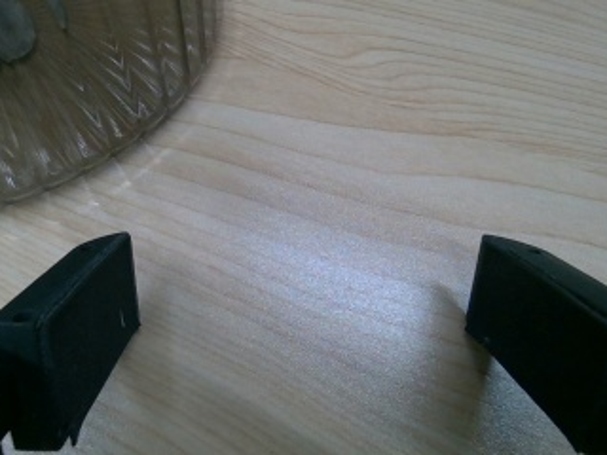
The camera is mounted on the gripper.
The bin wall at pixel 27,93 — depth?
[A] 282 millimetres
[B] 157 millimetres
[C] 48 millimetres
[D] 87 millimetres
D
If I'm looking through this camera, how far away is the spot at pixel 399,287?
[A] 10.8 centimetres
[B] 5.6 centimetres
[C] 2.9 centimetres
A
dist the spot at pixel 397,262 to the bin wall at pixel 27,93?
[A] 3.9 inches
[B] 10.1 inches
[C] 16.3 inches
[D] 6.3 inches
A
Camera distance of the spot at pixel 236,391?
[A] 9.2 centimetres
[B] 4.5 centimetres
A
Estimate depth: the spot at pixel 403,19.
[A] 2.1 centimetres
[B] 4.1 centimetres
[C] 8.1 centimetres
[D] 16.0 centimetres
D
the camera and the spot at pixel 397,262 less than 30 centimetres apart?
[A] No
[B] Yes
B
